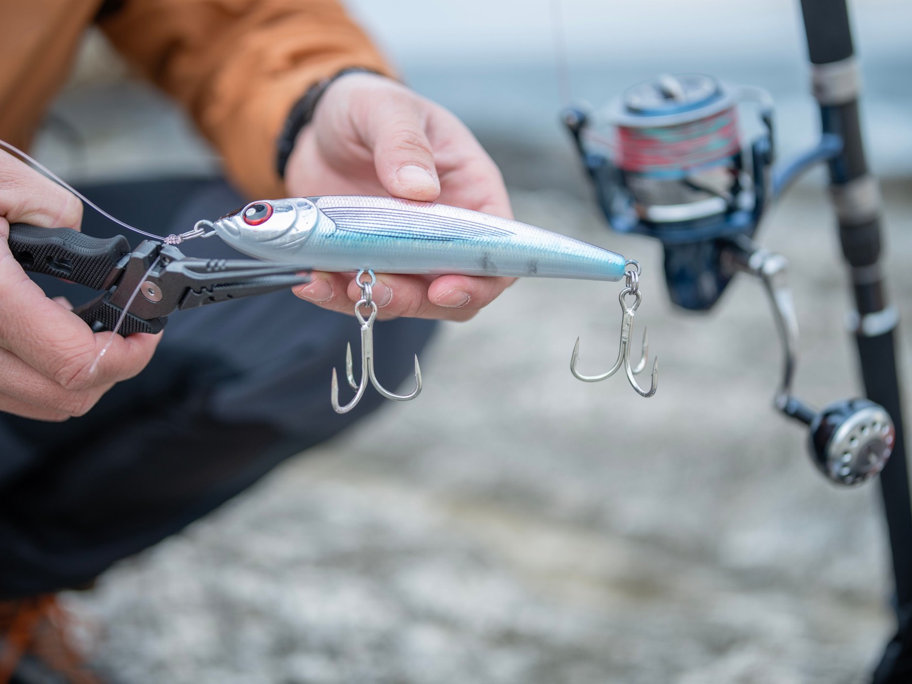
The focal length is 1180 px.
[INFO] the pliers camera distance: 0.447 m
[INFO] spatial distance the pliers located at [132, 270] to the fishing lure located at [422, 252]: 0.112 m
[INFO] approx. length of the fishing lure located at [422, 252]: 0.175 m
